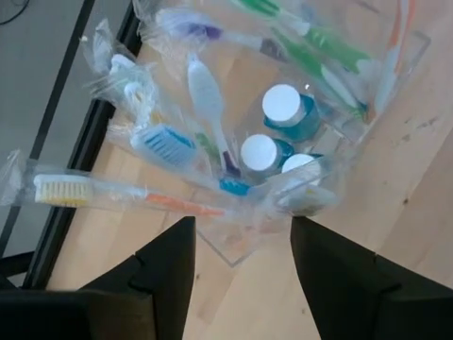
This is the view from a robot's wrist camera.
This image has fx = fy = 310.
- aim check on the toothbrush at 393,64, tolerance 2 in
(Y/N)
- N.
- find the forward offset of the toothbrush at 393,64 from the fingertips along the tool axis
No need to be exact.
- About 6 in.
